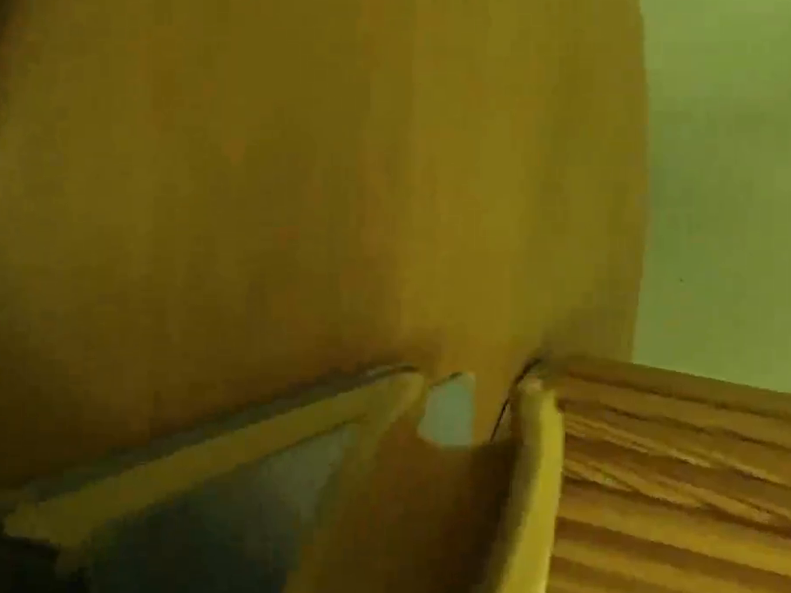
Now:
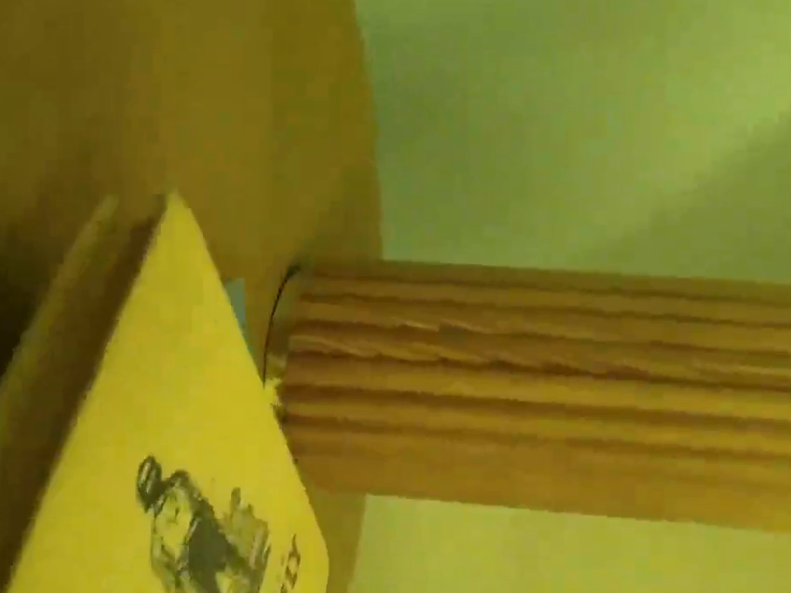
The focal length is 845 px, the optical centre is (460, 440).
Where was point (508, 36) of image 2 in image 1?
out of view
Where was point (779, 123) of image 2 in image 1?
out of view
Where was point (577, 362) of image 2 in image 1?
out of view
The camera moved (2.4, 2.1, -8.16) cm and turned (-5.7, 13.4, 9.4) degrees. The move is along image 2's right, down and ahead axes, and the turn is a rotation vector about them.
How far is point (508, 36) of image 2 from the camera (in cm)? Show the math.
Same point in image 1: out of view, so can't triangulate
Depth by eye: about 66.4 cm
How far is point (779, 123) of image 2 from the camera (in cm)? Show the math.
Same point in image 1: out of view, so can't triangulate
Depth by eye: about 73.5 cm
